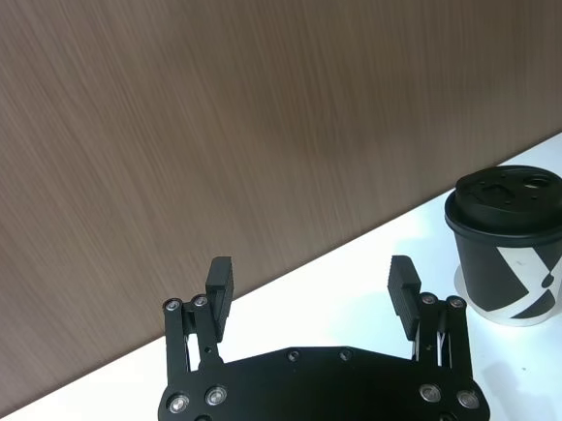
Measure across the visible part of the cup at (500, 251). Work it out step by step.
Physical size ≈ 12.2 cm
Edge pixels: (481, 314), (527, 166)
Size in the image = √((527 - 481)² + (314 - 166)²) = 155 px
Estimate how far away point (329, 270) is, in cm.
42.5
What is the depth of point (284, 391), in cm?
11.5
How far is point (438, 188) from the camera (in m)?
0.503
